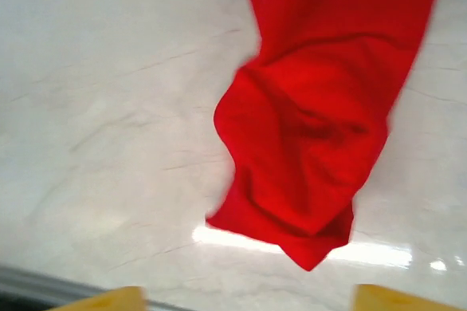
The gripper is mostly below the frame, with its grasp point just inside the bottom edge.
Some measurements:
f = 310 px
(1) Left or right of the gripper: the red cloth near x=302, y=112? Answer in a sentence.
Solution: Relative to my fingers, the red cloth near x=302, y=112 is on my right.
(2) How much does the wrist need to advance for the fingertips to be even with the red cloth near x=302, y=112? Answer in a sentence.
Solution: The remaining forward travel before the fingers are even with the red cloth near x=302, y=112 is 0.181 m.
(3) From the end effector's own viewpoint, up or down to point at the red cloth near x=302, y=112? Answer in a sentence.
Solution: The gripper, to aim squarely at the red cloth near x=302, y=112, must move in the image up.
